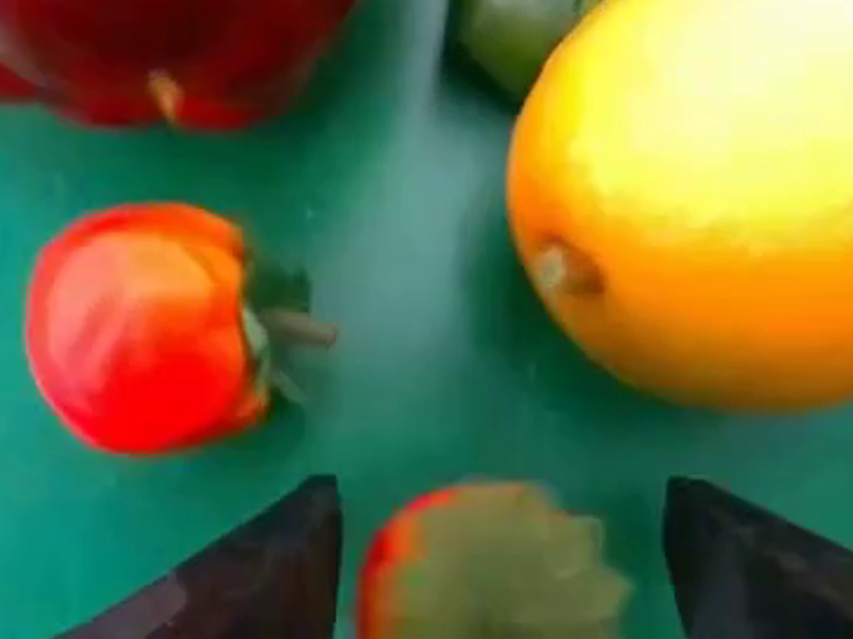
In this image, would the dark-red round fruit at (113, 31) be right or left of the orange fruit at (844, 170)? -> left
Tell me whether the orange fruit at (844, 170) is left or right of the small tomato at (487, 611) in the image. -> right
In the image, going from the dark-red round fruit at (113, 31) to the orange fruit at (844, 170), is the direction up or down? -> down
